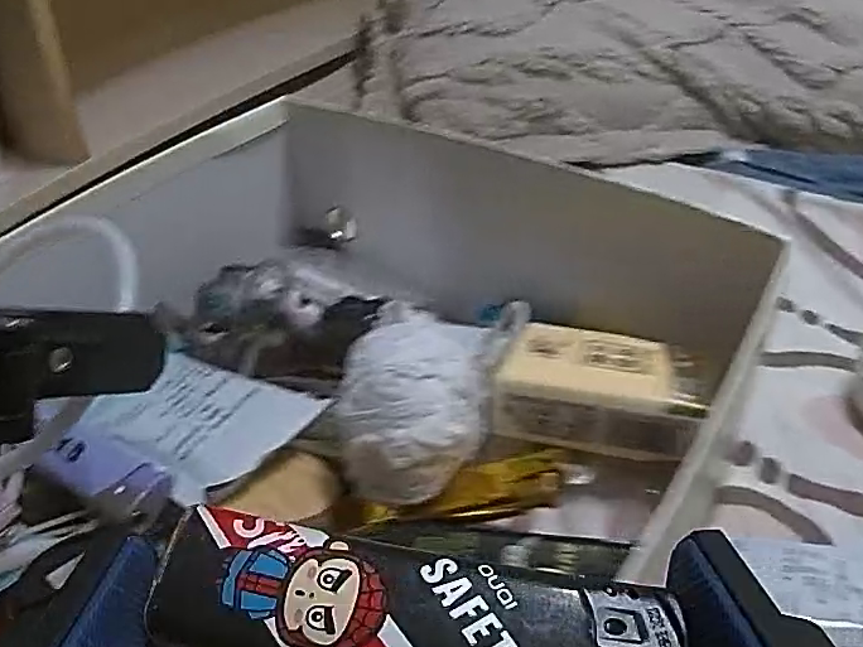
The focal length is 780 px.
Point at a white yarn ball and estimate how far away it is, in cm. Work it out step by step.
Position in the image: (410, 401)
Endpoints: (334, 409), (483, 409)
Size in pixels = 483 − 334 = 149 px
Real size ≈ 4.7 cm
Distance = focal length × real size ÷ size in pixels = 780 × 4.7 ÷ 149 = 24.6 cm
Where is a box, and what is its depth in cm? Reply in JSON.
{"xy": [481, 225], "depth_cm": 35.3}
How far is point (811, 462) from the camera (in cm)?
31.5
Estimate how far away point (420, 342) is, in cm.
25.8
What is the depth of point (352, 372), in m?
0.252
